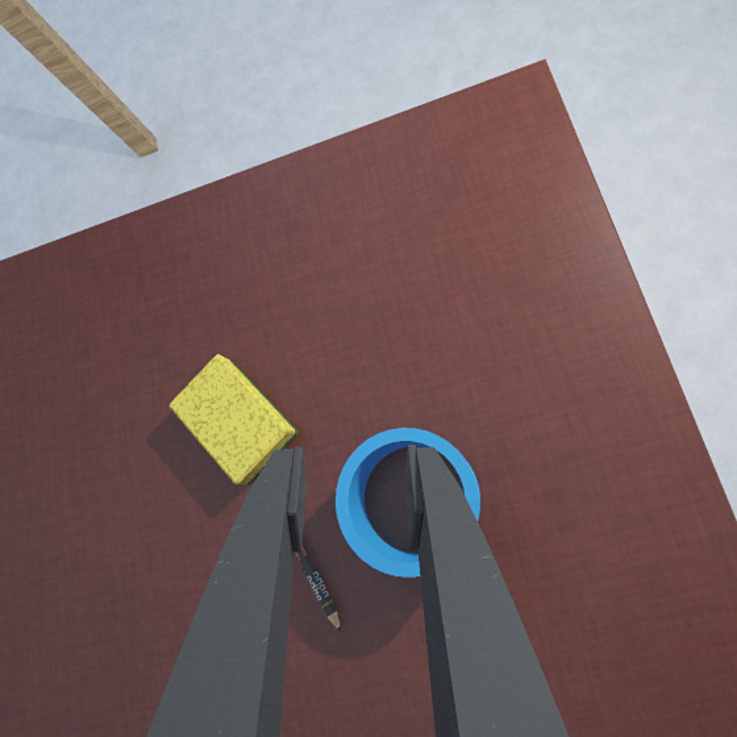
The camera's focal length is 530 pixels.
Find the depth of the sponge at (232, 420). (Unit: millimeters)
About 406 mm from the camera.
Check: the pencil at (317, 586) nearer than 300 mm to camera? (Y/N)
N
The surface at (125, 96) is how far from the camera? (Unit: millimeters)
Around 1806 mm.
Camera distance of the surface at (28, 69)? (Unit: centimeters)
I'd estimate 193.8 cm.
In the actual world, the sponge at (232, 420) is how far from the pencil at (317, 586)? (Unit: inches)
5.4 in
